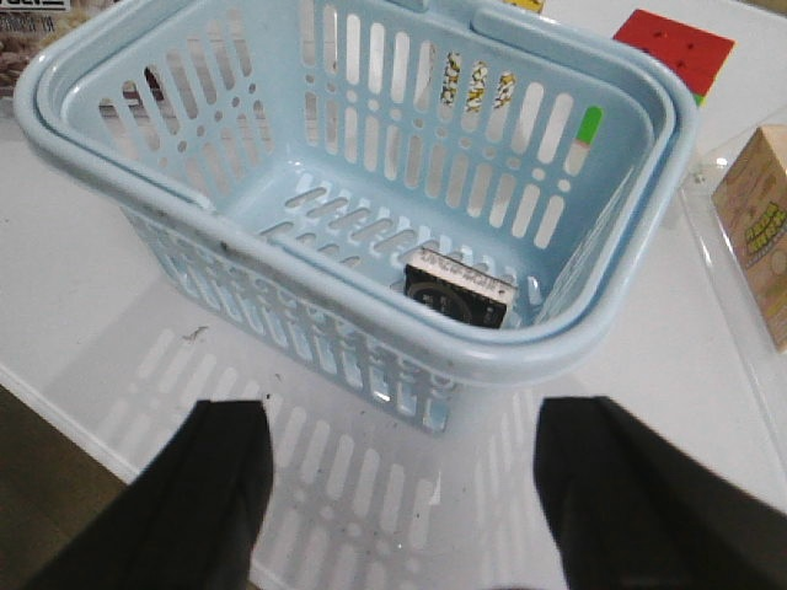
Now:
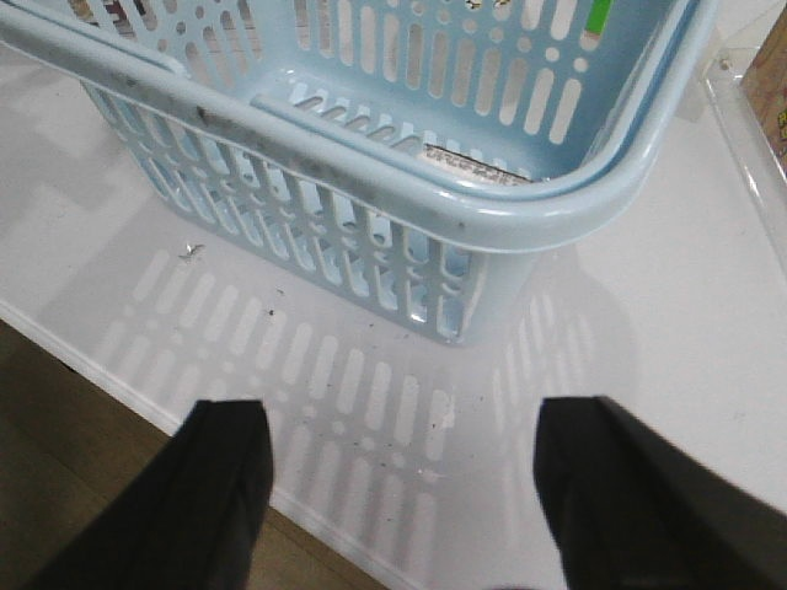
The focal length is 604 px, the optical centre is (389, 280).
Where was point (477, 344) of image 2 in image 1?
[461, 436]
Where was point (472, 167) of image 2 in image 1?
[463, 272]
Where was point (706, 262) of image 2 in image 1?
[675, 365]
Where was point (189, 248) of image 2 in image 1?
[194, 330]
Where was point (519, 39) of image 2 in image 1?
[509, 159]
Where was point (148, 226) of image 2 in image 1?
[156, 306]
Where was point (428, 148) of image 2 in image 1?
[423, 251]
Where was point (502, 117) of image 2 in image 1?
[492, 220]
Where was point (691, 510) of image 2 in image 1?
on the gripper
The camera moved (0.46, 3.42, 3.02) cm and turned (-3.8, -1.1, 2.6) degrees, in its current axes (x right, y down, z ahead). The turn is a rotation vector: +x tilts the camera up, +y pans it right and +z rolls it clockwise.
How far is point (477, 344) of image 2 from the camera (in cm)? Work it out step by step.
In image 1: (461, 436)
Lens distortion: small
Without the rotation = (461, 436) rotated by (3.8, 1.1, -2.6) degrees = (478, 391)
Disparity in y = 391 - 344 = 47 px
Pixels from centre = 391 - 280 = 111 px
Depth = (focal length * move down - pixels from centre * move ahead) / disparity = (604 * 3.42 - 111 * 3.02) / 47 = (2065.68 - 335.22) / 47 = 1730.46 / 47 = 36.8 cm
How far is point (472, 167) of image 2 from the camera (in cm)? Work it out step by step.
In image 1: (463, 272)
Lens distortion: small
Without the rotation = (463, 272) rotated by (3.8, 1.1, -2.6) degrees = (474, 228)
Disparity in y = 228 - 167 = 61 px
Pixels from centre = 228 - 280 = -52 px
Depth = (focal length * move down - pixels from centre * move ahead) / disparity = (604 * 3.42 - (-52) * 3.02) / 61 = (2065.68 - (-157.04)) / 61 = 2222.72 / 61 = 36.4 cm
